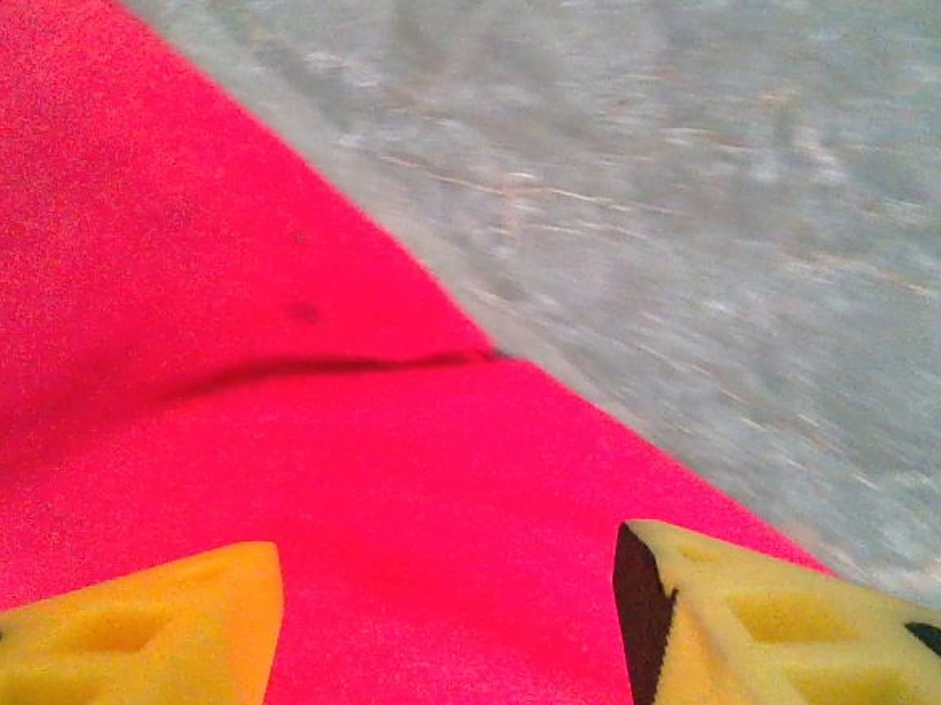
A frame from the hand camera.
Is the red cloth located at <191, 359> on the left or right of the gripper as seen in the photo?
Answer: left
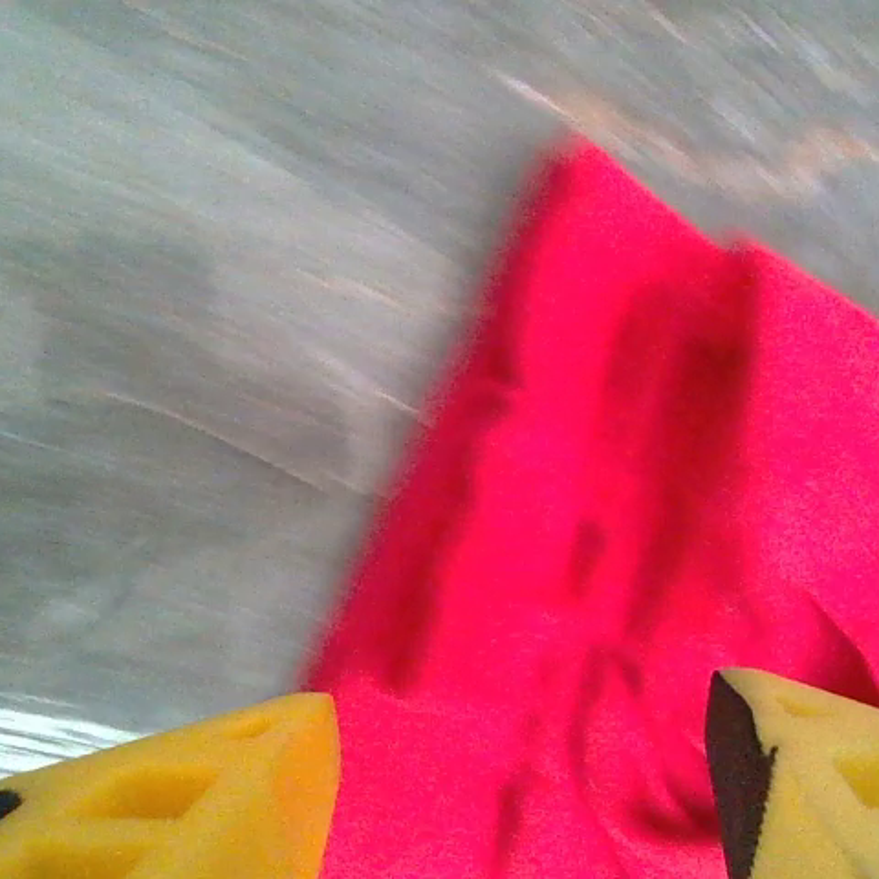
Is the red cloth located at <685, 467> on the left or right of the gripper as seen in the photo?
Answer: right
